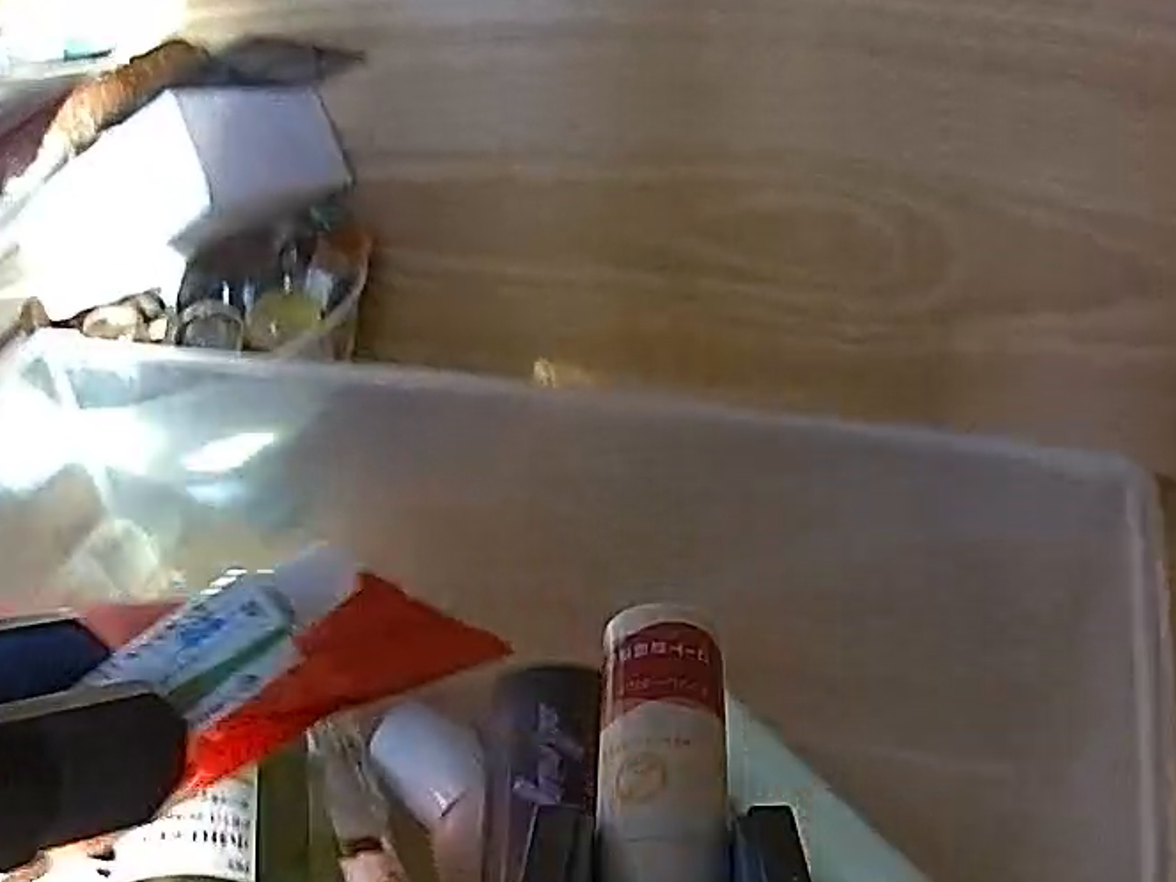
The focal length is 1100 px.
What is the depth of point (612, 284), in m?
0.315
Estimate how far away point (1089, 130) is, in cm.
24.3
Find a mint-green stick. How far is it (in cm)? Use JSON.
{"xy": [845, 836], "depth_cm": 19.8}
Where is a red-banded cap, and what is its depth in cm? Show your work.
Position in the image: (664, 669)
Edge pixels: (604, 664), (721, 660)
Size in pixels = sqrt((721 - 604)**2 + (664 - 660)**2) = 117 px
Physical size ~ 1.4 cm
Depth = focal length * physical size / size in pixels = 1100 * 1.4 / 117 = 13.2 cm
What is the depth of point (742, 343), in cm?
31.5
